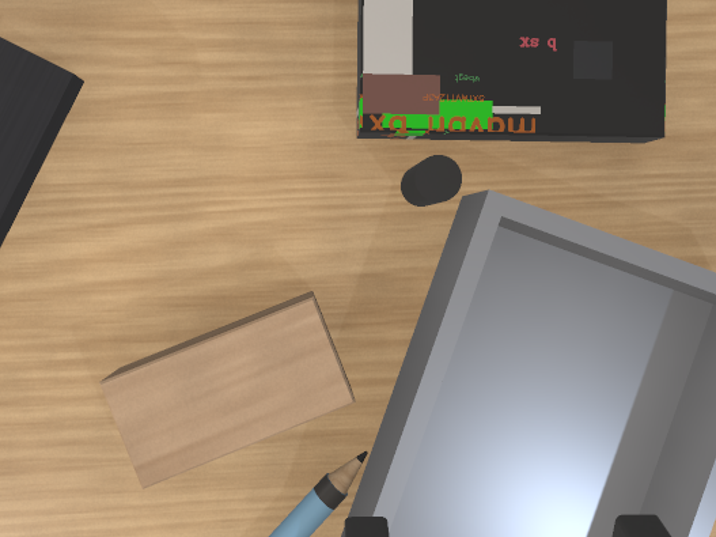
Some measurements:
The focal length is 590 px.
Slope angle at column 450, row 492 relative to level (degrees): 0
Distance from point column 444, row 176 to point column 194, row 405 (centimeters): 10.7
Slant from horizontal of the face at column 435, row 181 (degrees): 0
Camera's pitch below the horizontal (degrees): 84
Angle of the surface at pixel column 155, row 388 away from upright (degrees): 90
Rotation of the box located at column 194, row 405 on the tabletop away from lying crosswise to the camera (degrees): 22
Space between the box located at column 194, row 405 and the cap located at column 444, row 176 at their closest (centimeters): 4.6
